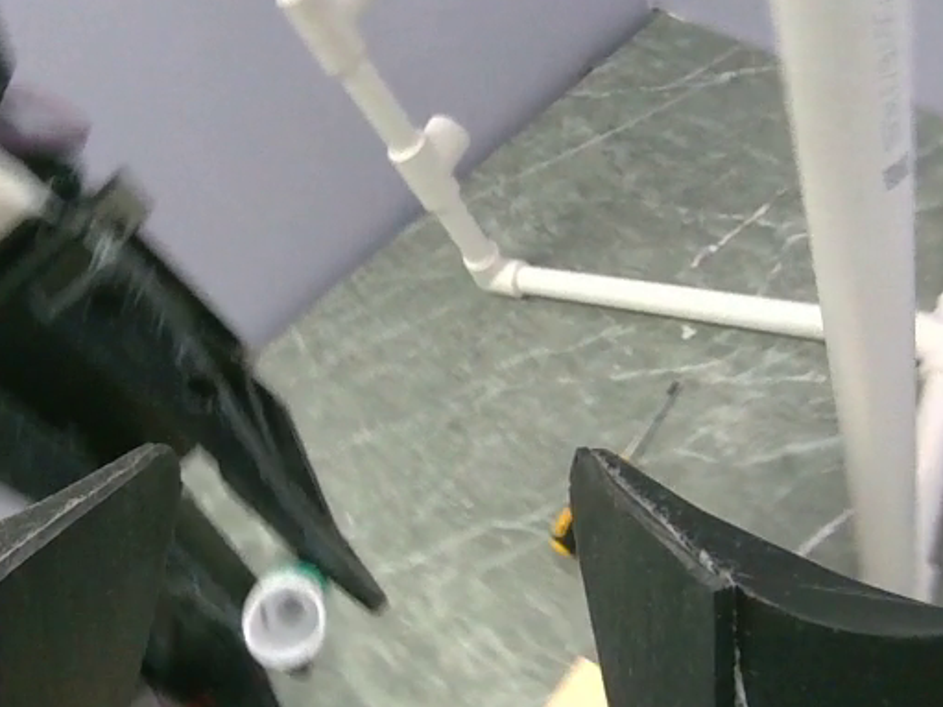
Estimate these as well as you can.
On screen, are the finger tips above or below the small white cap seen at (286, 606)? Above
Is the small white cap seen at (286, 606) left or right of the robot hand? Left
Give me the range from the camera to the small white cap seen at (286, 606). 19.7 cm
